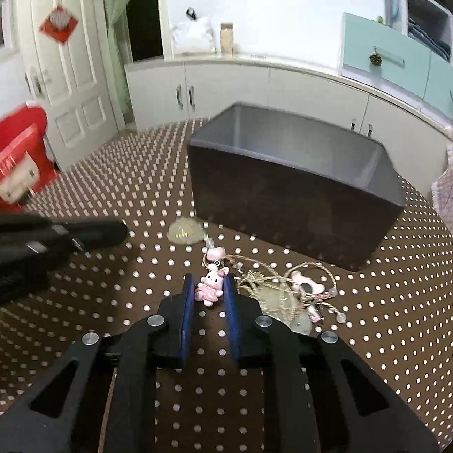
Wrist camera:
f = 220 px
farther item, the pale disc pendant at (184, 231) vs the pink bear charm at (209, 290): pale disc pendant
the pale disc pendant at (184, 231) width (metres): 0.028
